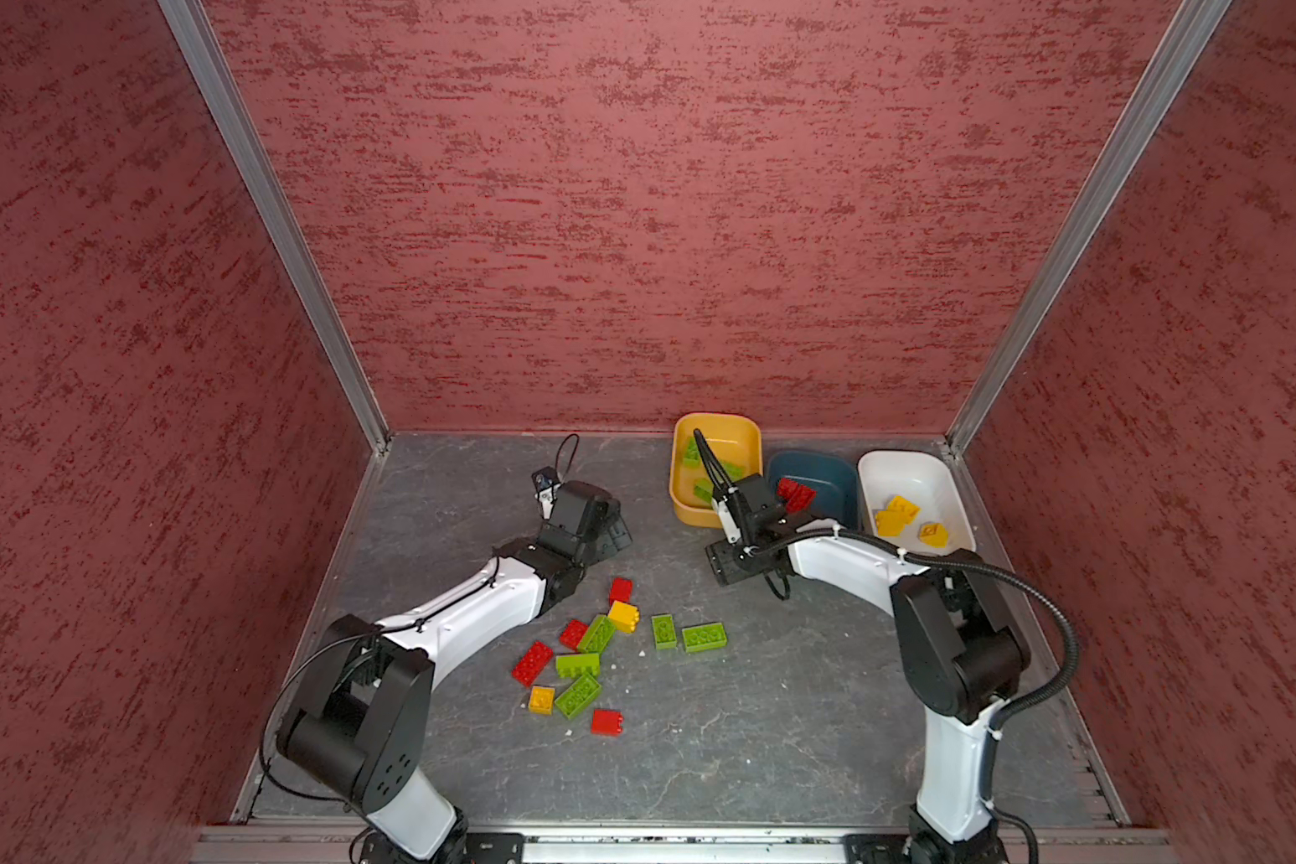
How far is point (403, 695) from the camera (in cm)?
44.8
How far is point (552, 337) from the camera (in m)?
1.085
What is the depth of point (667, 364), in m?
1.130
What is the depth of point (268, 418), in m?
0.906
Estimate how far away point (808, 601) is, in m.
1.003
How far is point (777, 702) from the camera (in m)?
0.897
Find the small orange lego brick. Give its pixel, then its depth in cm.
(541, 701), 88.3 cm
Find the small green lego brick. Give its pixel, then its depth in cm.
(664, 629), 94.7 cm
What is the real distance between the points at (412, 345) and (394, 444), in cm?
23.4
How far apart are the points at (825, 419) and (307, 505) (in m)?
0.984
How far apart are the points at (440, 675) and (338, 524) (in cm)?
75.1
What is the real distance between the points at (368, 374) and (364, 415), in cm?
8.6
